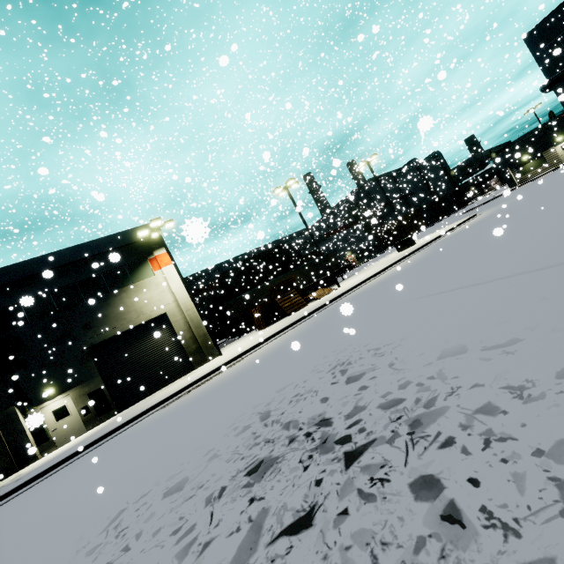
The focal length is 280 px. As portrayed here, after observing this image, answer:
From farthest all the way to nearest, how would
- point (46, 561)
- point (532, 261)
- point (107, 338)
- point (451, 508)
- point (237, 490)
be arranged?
1. point (107, 338)
2. point (532, 261)
3. point (46, 561)
4. point (237, 490)
5. point (451, 508)

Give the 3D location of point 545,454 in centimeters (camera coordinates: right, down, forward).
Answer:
(192, 126, 205)

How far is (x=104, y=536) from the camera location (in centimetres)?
416

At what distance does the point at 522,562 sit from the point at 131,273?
21.8 metres

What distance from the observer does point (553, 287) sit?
452 cm

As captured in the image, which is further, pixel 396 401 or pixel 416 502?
pixel 396 401

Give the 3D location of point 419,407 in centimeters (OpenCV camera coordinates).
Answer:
(161, 148, 332)

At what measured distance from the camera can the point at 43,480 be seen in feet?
34.1

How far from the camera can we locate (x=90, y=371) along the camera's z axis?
1738cm

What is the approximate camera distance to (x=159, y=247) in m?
20.6

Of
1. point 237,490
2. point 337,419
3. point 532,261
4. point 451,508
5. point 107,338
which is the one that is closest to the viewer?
point 451,508

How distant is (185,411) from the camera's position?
9.40m

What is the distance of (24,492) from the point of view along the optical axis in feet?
33.4

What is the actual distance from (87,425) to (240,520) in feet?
60.9

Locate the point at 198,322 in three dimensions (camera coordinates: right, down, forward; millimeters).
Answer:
(-6012, 2895, 20359)

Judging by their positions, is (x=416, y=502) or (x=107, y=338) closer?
(x=416, y=502)

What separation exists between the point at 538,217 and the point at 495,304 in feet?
29.4

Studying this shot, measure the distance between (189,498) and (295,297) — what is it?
19.3 m

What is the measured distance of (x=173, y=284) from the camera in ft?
66.7

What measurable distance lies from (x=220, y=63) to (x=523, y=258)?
7729 millimetres

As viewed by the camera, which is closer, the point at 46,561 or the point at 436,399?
the point at 436,399

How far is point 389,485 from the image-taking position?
249 centimetres

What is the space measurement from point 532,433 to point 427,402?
3.70 ft
